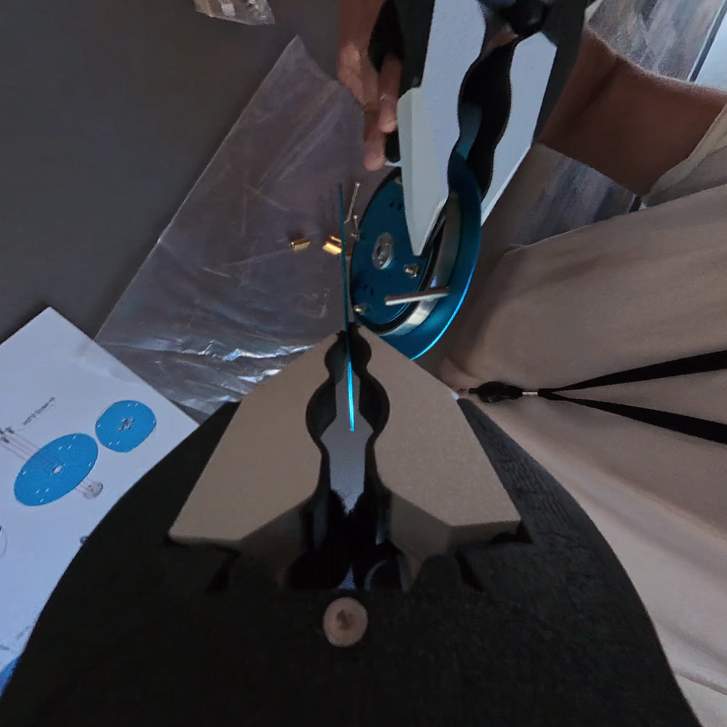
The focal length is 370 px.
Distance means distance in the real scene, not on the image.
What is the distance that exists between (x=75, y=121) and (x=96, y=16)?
0.237 feet

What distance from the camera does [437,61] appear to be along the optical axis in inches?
5.78

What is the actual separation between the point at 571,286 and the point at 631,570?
0.258m

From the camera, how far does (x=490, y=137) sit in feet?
0.559

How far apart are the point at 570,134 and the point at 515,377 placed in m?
0.281

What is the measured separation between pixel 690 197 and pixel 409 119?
35.1 centimetres

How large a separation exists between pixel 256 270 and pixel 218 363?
0.081m

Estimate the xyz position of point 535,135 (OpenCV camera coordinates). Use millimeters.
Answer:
(80, -106, 176)

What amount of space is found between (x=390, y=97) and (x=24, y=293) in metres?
0.240

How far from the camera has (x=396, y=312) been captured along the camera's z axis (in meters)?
0.193

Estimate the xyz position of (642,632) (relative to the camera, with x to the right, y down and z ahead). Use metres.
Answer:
(0.039, 0.038, 0.053)

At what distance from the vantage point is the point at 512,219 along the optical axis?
0.480m

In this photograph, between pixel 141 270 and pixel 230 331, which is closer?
pixel 141 270

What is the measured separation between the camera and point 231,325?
29.0cm

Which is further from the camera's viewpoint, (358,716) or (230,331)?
(230,331)

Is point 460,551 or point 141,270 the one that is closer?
point 460,551

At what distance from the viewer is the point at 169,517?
0.216 feet

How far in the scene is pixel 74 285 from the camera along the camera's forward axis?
234 mm

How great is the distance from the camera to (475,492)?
7.3 centimetres

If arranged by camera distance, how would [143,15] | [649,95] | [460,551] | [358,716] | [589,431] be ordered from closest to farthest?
1. [358,716]
2. [460,551]
3. [143,15]
4. [589,431]
5. [649,95]

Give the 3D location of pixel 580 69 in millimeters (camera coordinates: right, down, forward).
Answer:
(215, -293, 377)

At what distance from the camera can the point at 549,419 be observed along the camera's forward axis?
0.359 m

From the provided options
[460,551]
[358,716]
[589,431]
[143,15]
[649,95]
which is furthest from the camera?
[649,95]
